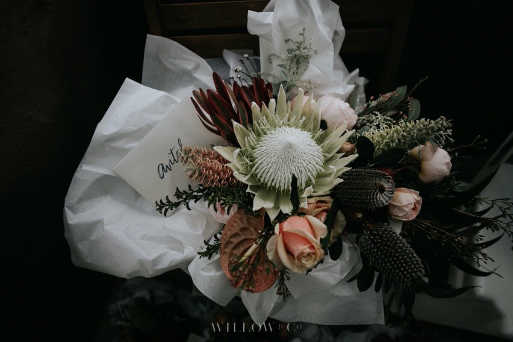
The wooden chair slat located at x=251, y=42 lies at roughly 27.0 inches from the camera.
Along its longest axis, the wooden chair slat located at x=251, y=42 measures 13.9 inches.
The depth at the black banksia cone located at x=391, y=255 is 17.4 inches.
